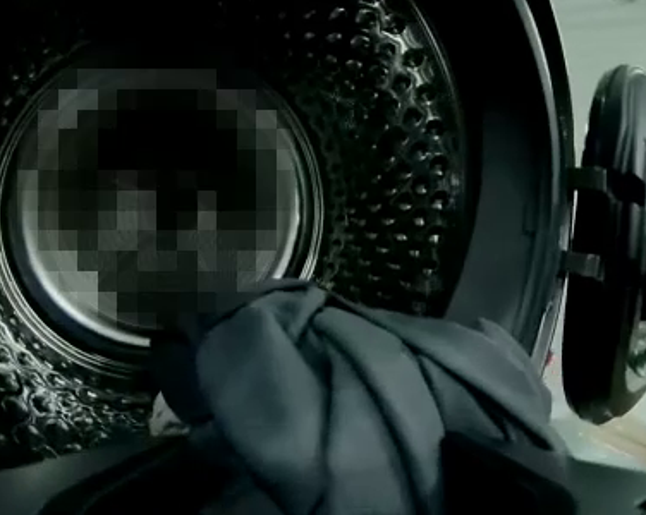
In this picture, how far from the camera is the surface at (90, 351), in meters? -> 0.304 m.
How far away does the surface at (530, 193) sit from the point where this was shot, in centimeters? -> 17.6 cm.
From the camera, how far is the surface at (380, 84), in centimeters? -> 35.1 cm.
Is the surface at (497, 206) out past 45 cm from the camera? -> No.
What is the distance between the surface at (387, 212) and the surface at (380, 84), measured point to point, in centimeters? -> 19.4 cm.
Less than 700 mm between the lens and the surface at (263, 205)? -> Yes.
